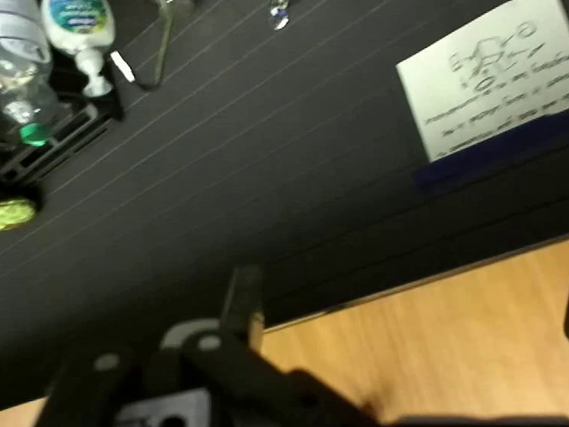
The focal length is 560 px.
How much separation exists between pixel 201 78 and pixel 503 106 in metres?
0.44

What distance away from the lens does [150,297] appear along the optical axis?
87.9cm

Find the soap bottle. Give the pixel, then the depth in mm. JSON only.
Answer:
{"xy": [79, 10], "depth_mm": 690}

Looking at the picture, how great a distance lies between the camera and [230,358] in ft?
0.36

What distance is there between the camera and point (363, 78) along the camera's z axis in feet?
2.25

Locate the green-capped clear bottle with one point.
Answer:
[9, 26]

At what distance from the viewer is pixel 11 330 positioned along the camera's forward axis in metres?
1.08

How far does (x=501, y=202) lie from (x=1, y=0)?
0.60 meters

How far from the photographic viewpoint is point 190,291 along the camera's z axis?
32.71 inches

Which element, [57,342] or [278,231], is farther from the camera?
[57,342]

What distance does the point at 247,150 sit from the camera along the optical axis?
30.88 inches

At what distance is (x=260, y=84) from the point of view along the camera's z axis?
77.4 centimetres

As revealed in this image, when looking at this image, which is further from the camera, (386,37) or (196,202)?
(196,202)

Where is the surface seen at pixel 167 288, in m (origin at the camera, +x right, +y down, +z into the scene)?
(-0.177, 0.115, 0.859)

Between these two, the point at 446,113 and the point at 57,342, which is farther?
the point at 57,342

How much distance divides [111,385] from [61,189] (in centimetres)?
99.0

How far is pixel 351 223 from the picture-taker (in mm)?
686

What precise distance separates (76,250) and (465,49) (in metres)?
0.72

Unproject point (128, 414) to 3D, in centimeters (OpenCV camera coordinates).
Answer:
(-2.8, 3.6, 10.0)
